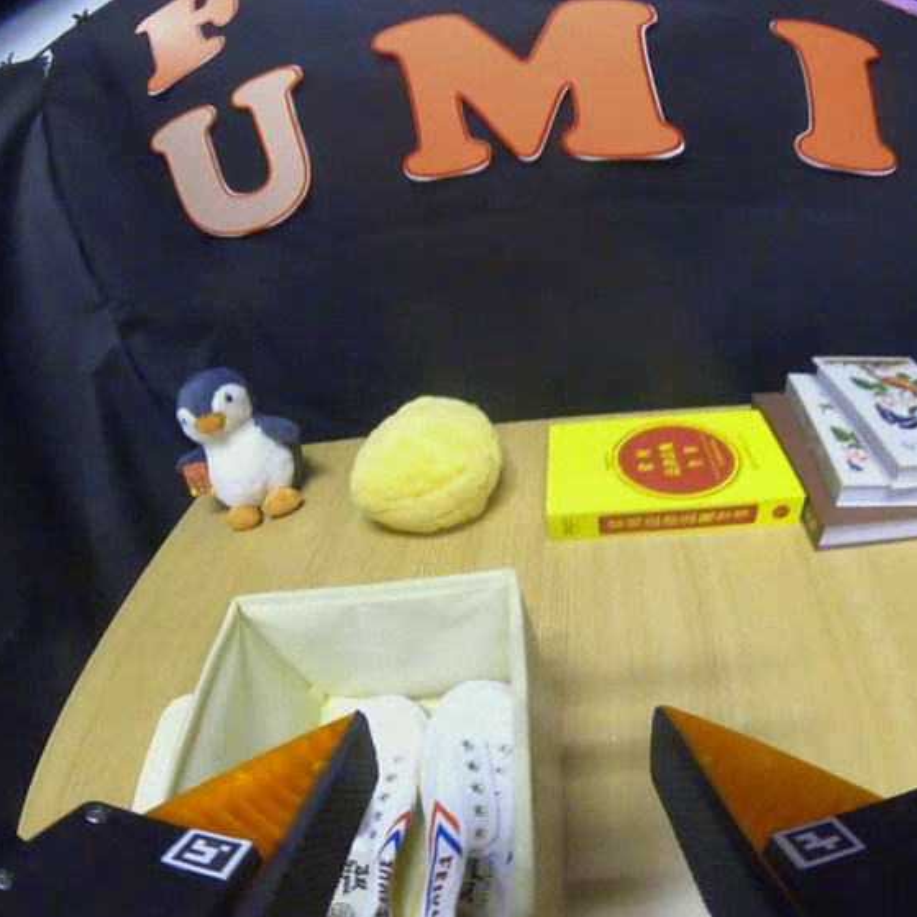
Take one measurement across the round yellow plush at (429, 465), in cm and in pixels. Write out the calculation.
Real span ≈ 15.5 cm
Endpoints: (359, 448), (499, 483)
Span in the image = √((499 - 359)² + (483 - 448)²) = 144 px
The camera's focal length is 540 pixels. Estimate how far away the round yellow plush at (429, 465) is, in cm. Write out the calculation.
Distance from the camera = focal length × real span / span in the image = 540 × 15.5 / 144 = 58.1 cm
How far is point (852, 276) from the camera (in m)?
0.58
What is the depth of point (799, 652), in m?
0.38
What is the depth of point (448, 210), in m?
0.63
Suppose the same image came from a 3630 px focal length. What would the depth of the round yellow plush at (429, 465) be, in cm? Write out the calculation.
Distance from the camera = focal length × real span / span in the image = 3630 × 15.5 / 144 = 390.7 cm
